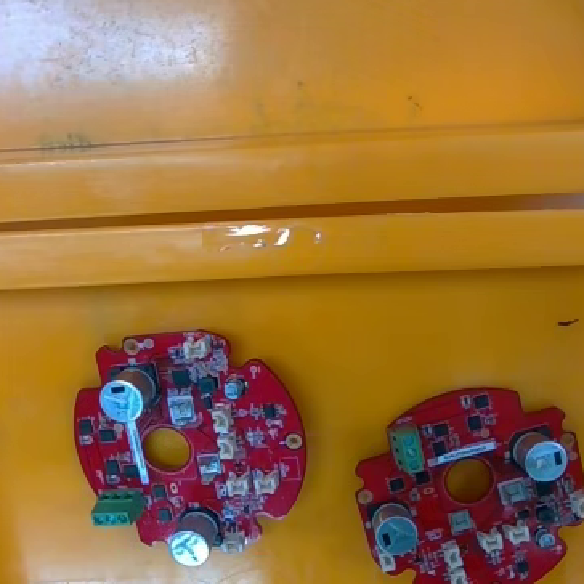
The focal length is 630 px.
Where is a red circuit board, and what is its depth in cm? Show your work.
Position in the image: (490, 427)
Edges: (363, 521), (583, 469)
Span in the image = √((583 − 363)² + (521 − 469)²) = 226 px
True span ≈ 9.2 cm
Depth = focal length × true span ÷ span in the image = 630 × 9.2 ÷ 226 = 25.6 cm
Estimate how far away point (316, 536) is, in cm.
27.1
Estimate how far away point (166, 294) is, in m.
0.235
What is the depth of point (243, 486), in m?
0.247
